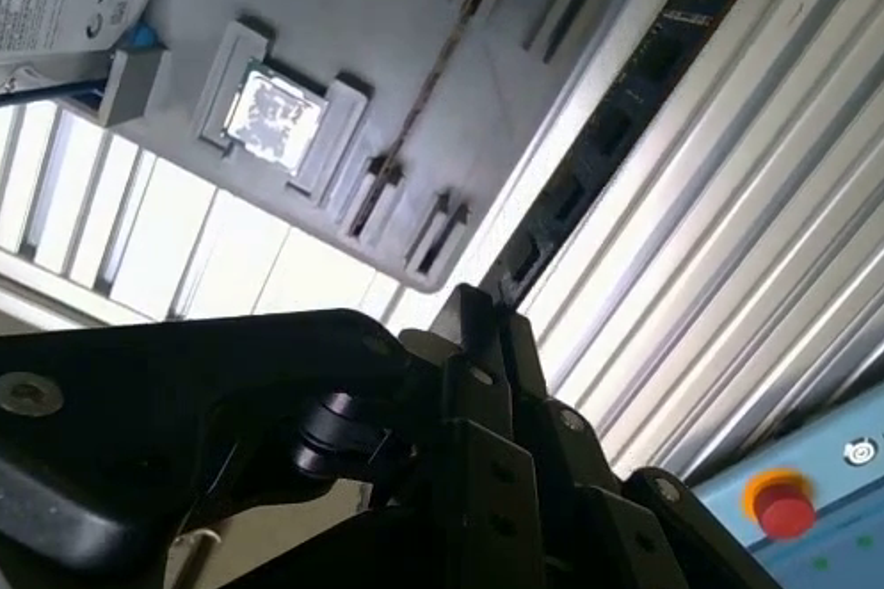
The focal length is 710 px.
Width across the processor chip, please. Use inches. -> 1.4 in.
